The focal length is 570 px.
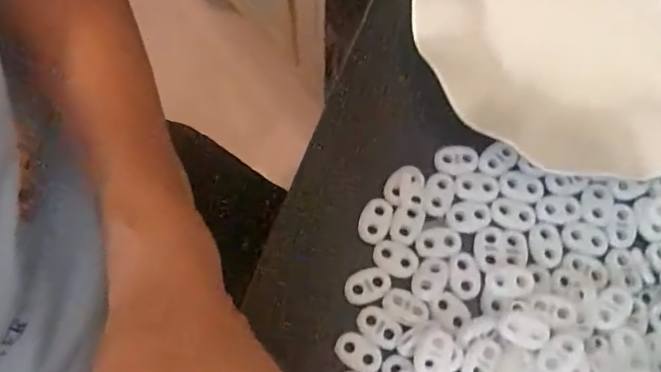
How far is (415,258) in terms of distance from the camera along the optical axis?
0.913 ft

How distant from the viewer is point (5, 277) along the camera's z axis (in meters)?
0.289

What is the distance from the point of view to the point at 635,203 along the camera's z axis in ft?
0.953

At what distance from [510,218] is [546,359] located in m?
0.069

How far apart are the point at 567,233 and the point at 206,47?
1.052m

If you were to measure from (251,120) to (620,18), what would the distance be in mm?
1031

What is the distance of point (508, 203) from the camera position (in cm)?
28.8

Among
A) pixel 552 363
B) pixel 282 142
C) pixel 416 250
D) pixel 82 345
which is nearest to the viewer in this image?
pixel 552 363

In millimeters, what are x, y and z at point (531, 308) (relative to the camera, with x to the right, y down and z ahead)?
(93, 56, 263)

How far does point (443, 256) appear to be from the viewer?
279 millimetres

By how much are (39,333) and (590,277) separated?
11.60 inches

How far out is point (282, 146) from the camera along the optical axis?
4.314 ft

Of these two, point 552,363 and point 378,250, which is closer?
point 552,363

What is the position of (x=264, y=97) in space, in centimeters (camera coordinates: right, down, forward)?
(-14.5, -19.4, 124.5)

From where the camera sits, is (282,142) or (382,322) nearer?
(382,322)

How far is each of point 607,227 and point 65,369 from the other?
0.308m

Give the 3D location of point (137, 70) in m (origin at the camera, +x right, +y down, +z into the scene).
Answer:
(-0.095, -0.057, 0.282)

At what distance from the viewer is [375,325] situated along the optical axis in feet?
0.888

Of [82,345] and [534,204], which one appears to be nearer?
[534,204]

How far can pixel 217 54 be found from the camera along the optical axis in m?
1.212

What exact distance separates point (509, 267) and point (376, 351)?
0.246 ft

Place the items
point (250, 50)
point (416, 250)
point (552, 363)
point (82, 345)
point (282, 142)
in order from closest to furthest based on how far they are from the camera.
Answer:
1. point (552, 363)
2. point (416, 250)
3. point (82, 345)
4. point (250, 50)
5. point (282, 142)

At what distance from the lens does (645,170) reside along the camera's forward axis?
27.6 cm
